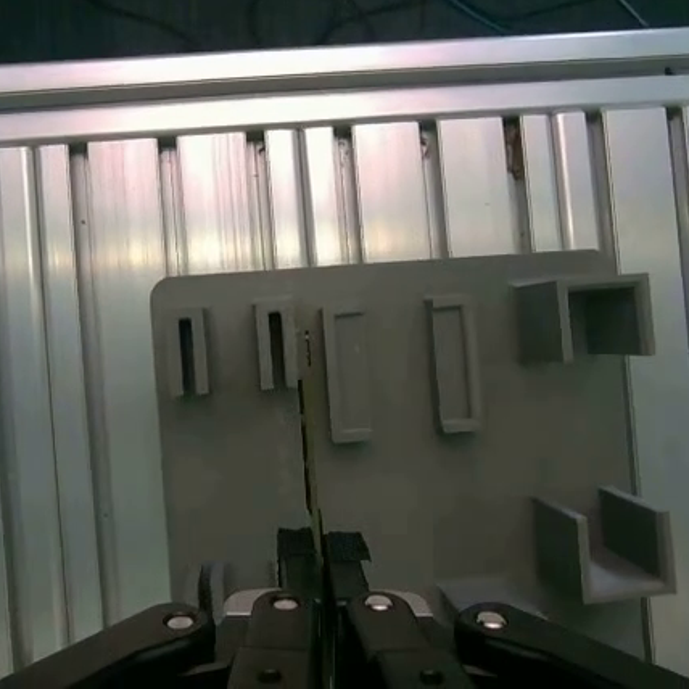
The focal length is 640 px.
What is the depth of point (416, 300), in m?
0.281
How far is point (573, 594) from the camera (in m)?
0.251
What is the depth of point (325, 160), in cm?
29.1
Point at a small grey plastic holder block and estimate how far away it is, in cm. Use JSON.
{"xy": [627, 567], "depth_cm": 25.6}
